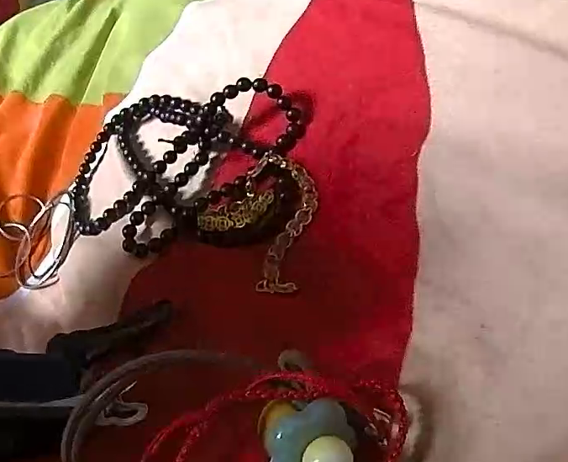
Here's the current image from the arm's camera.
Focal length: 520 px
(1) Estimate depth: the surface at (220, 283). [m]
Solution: 0.17 m
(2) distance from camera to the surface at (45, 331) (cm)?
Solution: 19 cm
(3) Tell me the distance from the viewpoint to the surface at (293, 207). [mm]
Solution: 181 mm
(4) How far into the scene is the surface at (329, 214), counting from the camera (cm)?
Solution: 17 cm
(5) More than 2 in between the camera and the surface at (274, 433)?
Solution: Yep
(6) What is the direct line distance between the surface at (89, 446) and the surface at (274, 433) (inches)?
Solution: 3 in
